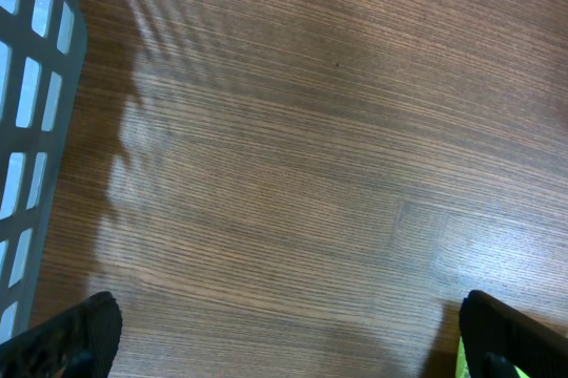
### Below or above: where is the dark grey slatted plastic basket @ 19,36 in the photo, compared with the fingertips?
above

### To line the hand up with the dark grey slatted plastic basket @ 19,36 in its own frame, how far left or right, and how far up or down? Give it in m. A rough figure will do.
left 0.10 meters, then up 0.07 meters

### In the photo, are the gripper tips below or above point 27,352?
above

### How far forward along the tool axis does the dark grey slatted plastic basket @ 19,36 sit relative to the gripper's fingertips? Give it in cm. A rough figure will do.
roughly 7 centimeters

